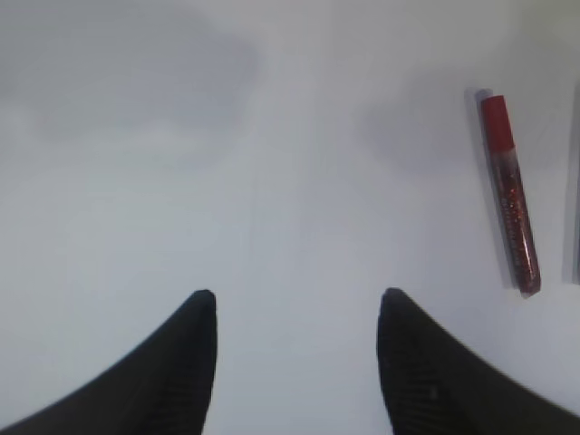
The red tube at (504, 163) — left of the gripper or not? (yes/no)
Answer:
No
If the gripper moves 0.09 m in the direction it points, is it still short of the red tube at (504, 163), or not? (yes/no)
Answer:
Yes
